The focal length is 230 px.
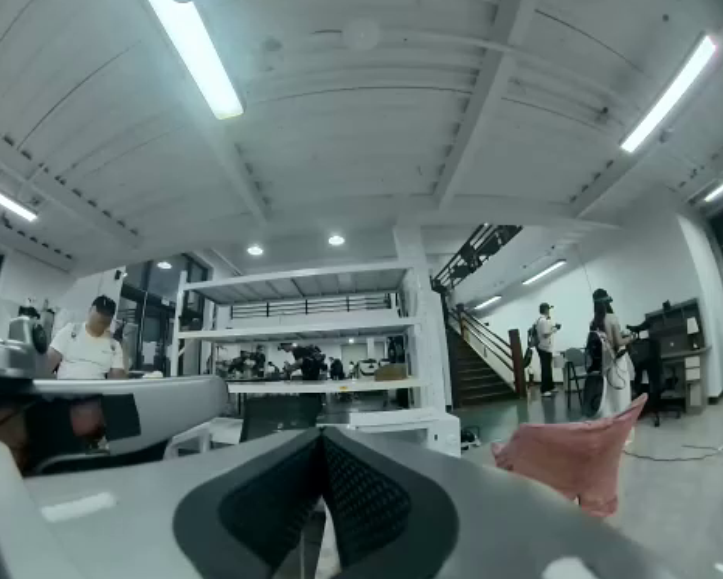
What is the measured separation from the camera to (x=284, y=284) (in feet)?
6.112

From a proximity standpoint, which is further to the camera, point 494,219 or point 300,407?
point 494,219

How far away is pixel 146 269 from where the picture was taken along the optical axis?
14.372ft

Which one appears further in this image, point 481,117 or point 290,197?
point 290,197

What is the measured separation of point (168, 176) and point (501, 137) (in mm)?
2977

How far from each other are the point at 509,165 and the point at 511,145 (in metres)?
0.263

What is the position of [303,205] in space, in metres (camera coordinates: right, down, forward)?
(-0.616, -0.924, 2.455)

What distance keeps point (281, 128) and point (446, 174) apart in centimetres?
149.6

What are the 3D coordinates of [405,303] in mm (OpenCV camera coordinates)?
(404, 124, 2133)

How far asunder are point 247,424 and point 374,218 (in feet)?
7.175

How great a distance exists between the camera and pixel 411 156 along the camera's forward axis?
198.6 centimetres

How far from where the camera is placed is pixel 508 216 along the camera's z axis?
2494 millimetres

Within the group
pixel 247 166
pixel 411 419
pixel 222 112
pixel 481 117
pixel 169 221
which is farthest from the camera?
pixel 169 221

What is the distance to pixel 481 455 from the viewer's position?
5.482ft

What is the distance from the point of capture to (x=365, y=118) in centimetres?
159.9

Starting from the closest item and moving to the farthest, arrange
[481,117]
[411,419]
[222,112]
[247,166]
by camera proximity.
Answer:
[411,419] → [222,112] → [481,117] → [247,166]

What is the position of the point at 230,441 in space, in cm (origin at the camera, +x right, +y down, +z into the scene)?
(-84.7, 99.6, 119.8)

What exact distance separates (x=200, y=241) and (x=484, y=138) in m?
3.108

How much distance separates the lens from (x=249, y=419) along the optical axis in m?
1.167

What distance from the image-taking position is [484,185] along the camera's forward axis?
7.692 feet

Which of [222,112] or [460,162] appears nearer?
[222,112]

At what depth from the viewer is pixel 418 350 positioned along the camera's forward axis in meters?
1.864

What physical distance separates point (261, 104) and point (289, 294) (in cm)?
154.5
